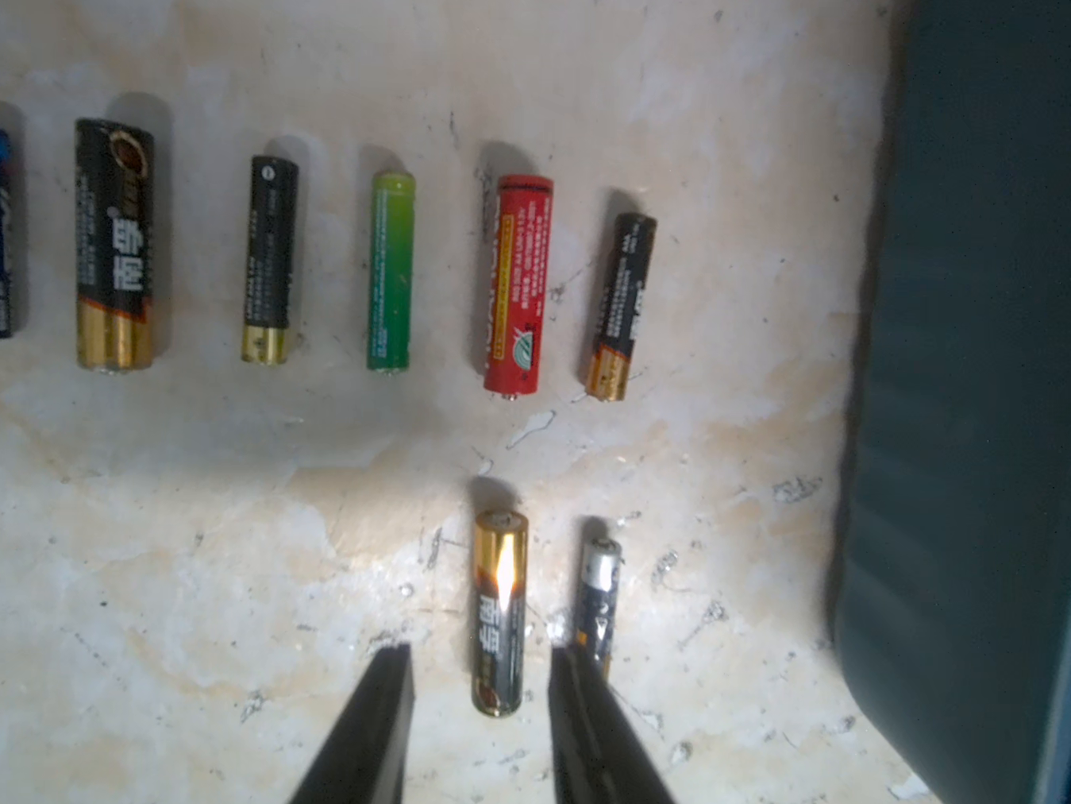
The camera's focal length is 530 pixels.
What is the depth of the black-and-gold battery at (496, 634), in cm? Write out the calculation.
True size: about 5.0 cm
Edge pixels: (495, 717), (500, 511)
Size in the image = sqrt((500 - 495)^2 + (717 - 511)^2) = 206 px
Depth = focal length * true size / size in the image = 530 * 5.0 / 206 = 12.9 cm
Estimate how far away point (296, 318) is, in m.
0.130
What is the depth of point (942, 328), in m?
0.115
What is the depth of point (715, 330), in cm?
14.3
